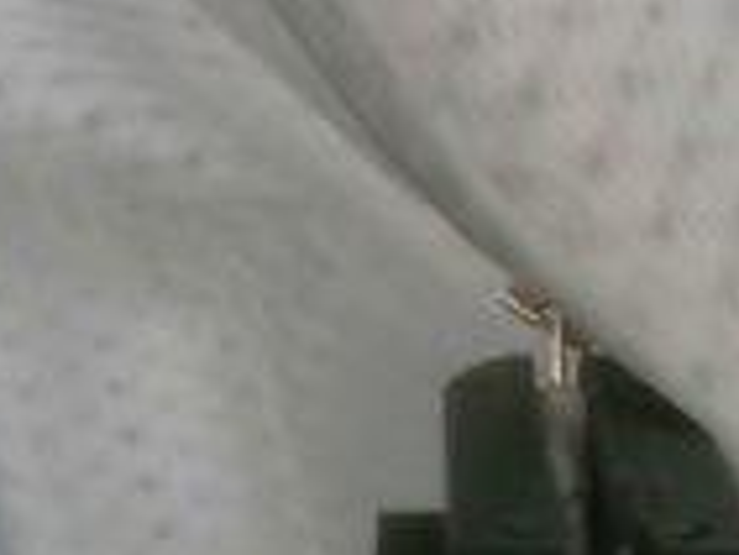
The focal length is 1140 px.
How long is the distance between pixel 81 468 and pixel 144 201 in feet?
0.112

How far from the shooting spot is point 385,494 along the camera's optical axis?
5.07 inches

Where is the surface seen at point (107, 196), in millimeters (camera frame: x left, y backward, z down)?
(32, -145, -10)

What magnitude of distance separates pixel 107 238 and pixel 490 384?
7.1cm

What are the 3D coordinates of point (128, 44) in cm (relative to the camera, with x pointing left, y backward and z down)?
(2.9, -14.2, -2.8)

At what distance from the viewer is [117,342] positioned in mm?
145

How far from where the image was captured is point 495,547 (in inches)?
2.83

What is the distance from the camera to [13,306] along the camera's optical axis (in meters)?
0.150

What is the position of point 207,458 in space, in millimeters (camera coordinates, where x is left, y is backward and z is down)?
(19, -138, 22)

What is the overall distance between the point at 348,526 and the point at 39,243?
0.055m

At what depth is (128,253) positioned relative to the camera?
0.482 ft

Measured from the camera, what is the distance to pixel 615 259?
0.092 metres

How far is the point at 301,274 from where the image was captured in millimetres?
136

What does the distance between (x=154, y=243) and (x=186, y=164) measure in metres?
0.012

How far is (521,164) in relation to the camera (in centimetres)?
9.6

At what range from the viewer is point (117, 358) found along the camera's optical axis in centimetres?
14.5
